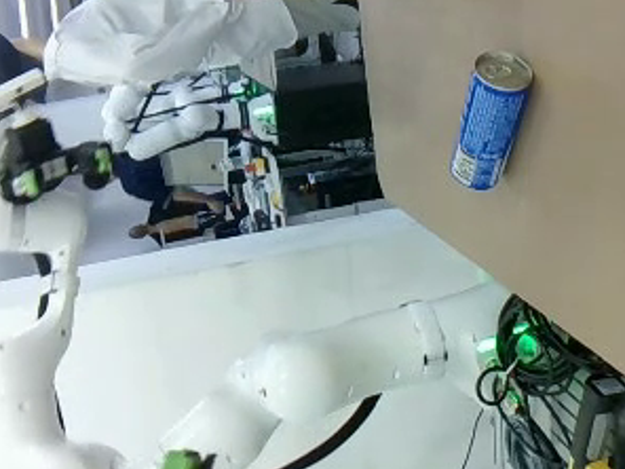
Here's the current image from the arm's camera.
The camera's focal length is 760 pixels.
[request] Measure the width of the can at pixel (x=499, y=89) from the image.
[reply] ~5.1 centimetres
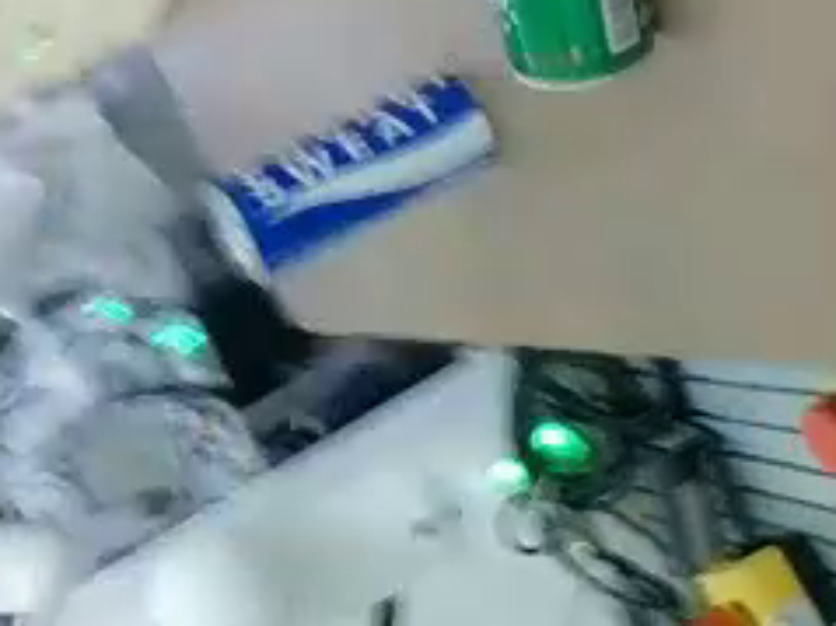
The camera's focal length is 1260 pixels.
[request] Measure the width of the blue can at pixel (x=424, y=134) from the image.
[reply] ~4.9 centimetres
